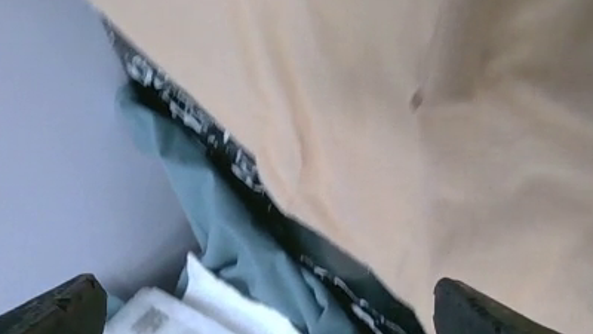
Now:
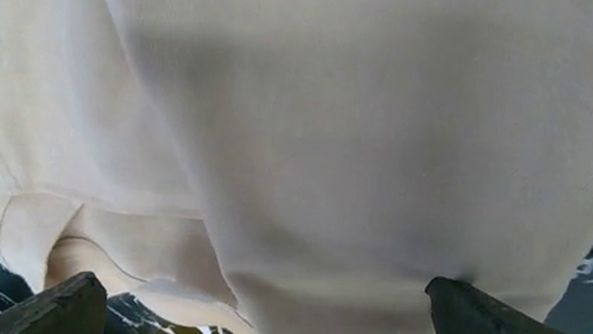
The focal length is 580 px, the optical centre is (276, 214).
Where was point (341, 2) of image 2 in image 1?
out of view
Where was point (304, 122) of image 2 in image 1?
out of view
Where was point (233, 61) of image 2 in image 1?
out of view
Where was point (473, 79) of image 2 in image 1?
out of view
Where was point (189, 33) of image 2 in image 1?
out of view
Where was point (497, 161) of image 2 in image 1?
out of view
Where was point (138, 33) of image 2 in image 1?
out of view
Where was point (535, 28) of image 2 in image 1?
out of view
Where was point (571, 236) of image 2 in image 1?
out of view
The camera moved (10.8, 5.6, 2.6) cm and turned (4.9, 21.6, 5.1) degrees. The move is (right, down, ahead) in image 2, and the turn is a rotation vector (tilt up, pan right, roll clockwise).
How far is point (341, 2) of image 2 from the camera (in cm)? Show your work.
In image 1: out of view, so can't triangulate
Depth: about 10.8 cm
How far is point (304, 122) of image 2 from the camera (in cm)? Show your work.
In image 1: out of view, so can't triangulate
Depth: about 12.6 cm
